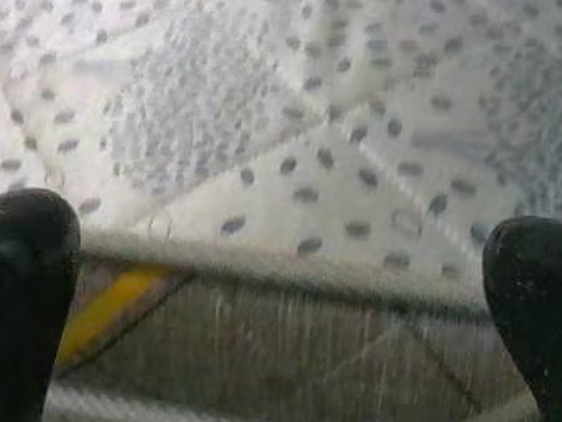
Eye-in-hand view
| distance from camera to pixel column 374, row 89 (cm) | 27.0 |
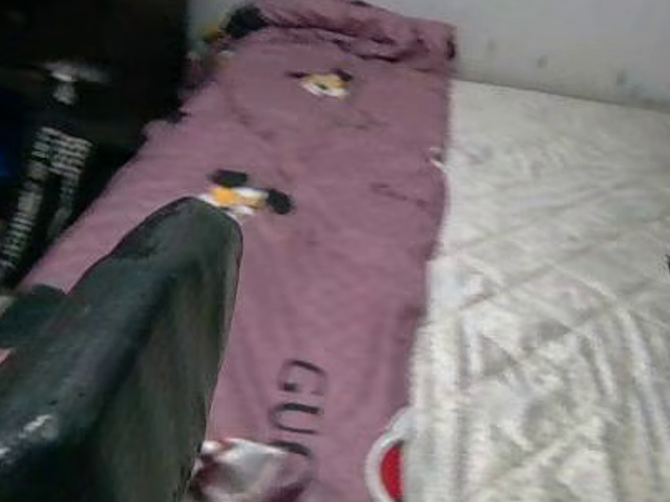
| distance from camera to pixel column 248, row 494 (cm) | 47.7 |
